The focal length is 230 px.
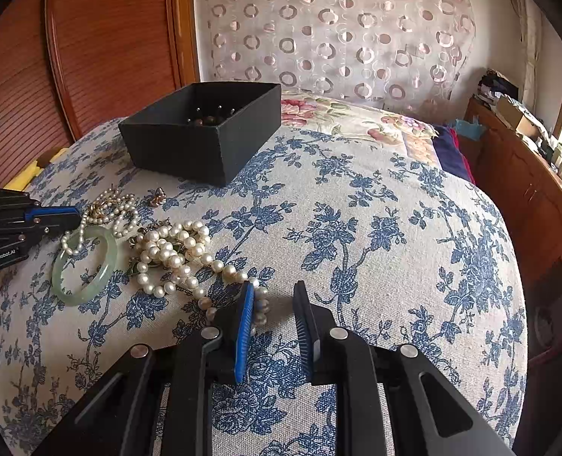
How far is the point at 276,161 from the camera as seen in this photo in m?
0.214

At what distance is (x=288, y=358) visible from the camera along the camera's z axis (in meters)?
0.104

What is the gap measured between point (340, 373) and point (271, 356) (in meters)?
0.052

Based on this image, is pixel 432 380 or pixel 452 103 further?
pixel 452 103

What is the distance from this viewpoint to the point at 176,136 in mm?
161

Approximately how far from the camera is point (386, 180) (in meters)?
0.200

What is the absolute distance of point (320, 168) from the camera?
20.8 cm

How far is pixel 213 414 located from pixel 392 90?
2104 millimetres

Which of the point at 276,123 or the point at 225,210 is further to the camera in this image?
the point at 276,123

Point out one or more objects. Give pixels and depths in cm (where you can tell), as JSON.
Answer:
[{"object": "green jade bangle", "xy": [105, 268]}, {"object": "thicker pearl necklace", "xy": [169, 249]}, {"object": "open black box", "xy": [184, 154], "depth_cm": 17.4}, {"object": "small gold brooch", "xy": [158, 196], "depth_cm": 17.5}, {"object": "thin pearl necklace", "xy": [124, 211]}, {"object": "wooden sideboard", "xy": [519, 188]}]

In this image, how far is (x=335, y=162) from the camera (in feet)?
0.706

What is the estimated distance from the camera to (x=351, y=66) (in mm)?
1479

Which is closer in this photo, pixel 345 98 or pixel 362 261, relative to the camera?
pixel 362 261

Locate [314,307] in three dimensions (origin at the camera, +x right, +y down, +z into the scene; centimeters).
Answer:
(1.5, 3.4, 9.4)

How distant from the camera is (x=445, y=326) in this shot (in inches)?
4.33

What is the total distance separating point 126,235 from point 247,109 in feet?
0.462

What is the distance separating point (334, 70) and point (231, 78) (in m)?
0.959

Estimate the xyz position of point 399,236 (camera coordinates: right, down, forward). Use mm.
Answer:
(89, 6, 157)
